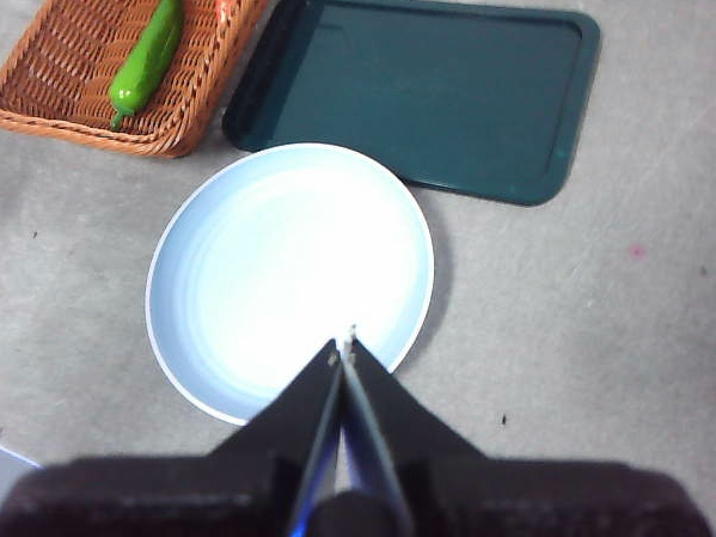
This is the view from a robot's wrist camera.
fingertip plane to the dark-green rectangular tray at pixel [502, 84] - 0.312 metres.
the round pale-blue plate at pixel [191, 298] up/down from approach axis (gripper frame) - Down: 0.105 metres.
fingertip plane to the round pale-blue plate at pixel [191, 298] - 0.250 metres.
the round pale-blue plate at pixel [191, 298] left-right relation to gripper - Left.
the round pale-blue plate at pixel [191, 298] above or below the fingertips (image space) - Above.
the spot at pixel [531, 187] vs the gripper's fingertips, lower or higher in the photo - Higher.
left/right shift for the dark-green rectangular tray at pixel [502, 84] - Right: 0.117 metres.
